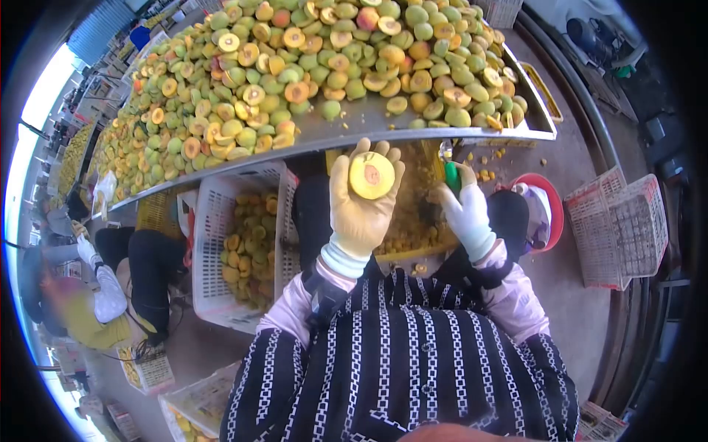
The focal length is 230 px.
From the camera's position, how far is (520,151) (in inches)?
33.49

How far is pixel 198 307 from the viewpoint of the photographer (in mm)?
612

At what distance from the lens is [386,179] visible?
0.291 m

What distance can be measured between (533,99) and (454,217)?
0.566 metres

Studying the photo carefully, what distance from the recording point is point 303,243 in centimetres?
48.1

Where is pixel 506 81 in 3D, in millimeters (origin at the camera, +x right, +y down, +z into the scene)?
(465, -420, 457)

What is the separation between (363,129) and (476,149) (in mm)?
664

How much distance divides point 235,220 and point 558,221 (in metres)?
1.247

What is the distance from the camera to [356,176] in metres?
0.283

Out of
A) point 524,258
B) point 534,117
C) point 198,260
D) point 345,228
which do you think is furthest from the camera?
point 524,258

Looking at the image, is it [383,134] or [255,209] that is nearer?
[383,134]

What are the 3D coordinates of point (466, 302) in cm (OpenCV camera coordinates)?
(22.7, 15.9, 38.2)

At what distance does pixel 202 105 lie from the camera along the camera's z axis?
18.49 inches

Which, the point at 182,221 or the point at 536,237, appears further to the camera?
the point at 182,221

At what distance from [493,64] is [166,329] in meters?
1.602

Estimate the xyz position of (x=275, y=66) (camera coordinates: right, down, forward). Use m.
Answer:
(-0.193, -0.397, 0.453)

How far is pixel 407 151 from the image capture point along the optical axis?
2.765ft

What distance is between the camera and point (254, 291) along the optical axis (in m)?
0.800

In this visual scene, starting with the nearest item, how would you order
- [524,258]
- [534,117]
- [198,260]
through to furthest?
[534,117] < [198,260] < [524,258]

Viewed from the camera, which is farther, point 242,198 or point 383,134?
point 242,198

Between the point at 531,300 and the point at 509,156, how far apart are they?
2.942 ft

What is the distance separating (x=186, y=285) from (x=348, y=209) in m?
1.056

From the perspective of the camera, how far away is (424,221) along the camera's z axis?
71.3 centimetres
